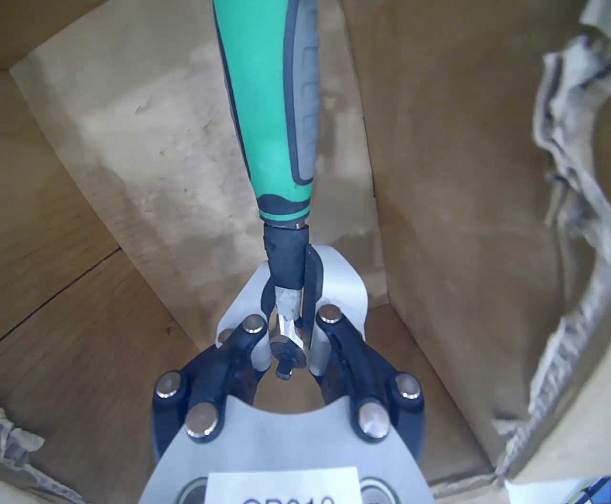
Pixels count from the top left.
How far away does the spot at pixel x=391, y=239 sit from the point where this was shot in cm? Round it. Digits only.
20
Say the depth of the spot at pixel x=176, y=27. Give it in cm. Round it. Digits only.
15
Find the depth of the spot at pixel x=335, y=165. Give it in cm. Round it. Digits only.
18
What's nearer the camera in this picture, the spot at pixel x=378, y=393 or the spot at pixel x=431, y=400?
spot at pixel x=378, y=393
What's the distance from my viewpoint to the spot at pixel x=341, y=251 in cm? Round it. Digits only.
22
What's the as-the-crow-flies distance from the spot at pixel x=335, y=165 to the spot at pixel x=431, y=400 in cm? Round it. Digits only.
20
Could you estimate how far the spot at pixel x=257, y=419 is from the camera in cm? Round it. Digits only.
6
